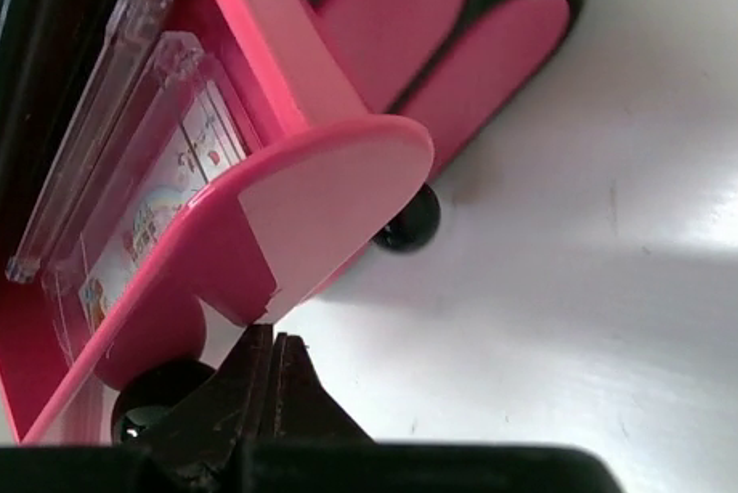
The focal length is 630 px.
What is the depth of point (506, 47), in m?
0.20
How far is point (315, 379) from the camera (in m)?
0.11
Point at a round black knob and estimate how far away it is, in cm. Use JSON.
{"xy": [413, 228], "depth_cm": 24.0}
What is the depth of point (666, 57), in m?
0.20
